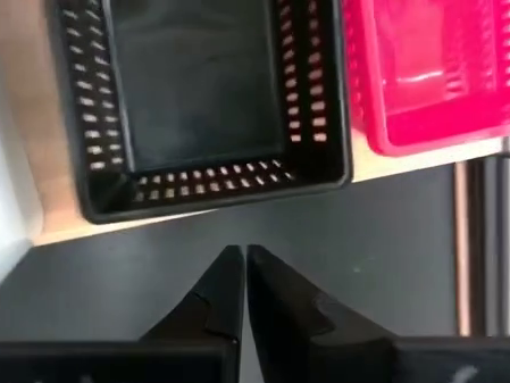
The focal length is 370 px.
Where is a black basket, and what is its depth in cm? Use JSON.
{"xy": [202, 80], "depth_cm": 21.0}
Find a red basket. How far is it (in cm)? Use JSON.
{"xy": [465, 67], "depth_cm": 21.8}
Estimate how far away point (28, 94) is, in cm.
19.5
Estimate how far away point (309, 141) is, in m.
0.194
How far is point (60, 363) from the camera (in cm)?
3.4
